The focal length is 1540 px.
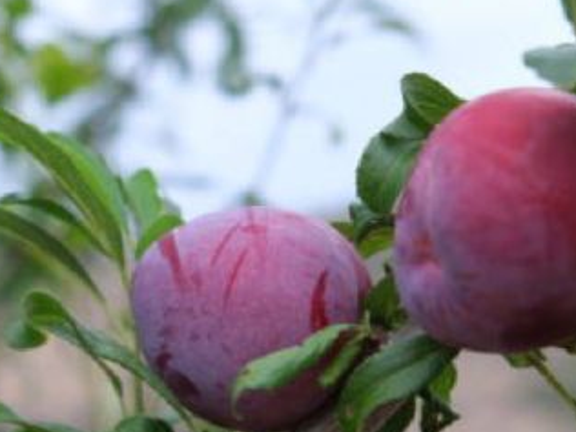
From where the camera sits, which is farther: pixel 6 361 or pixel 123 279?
pixel 6 361

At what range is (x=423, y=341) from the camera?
39cm

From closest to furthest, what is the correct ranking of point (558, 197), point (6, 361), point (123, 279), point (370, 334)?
point (558, 197) < point (370, 334) < point (123, 279) < point (6, 361)

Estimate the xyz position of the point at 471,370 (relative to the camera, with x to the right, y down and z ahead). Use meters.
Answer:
(0.72, 0.61, 6.05)

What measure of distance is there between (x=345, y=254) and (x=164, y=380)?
0.06 metres

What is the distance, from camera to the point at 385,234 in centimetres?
47

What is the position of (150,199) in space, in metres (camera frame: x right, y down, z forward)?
(-0.05, -0.01, 0.53)

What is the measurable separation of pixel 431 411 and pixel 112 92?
123cm

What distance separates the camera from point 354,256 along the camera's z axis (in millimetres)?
444

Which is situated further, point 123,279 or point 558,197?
point 123,279

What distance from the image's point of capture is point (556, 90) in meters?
0.38

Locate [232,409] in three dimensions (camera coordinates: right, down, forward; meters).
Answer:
(-0.01, 0.05, 0.41)

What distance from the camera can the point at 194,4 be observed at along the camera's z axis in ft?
4.95

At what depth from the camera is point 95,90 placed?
63.9 inches

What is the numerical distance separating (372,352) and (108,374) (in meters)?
0.11

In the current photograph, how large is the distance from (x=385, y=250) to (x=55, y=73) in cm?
98

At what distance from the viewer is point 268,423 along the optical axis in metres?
0.42

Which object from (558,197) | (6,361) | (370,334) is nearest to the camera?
(558,197)

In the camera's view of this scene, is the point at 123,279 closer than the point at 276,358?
No

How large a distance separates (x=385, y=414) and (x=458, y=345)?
0.12 ft

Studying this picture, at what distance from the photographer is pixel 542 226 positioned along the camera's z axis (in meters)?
0.35

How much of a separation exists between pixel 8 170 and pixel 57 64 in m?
0.15

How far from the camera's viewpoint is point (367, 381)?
1.26ft
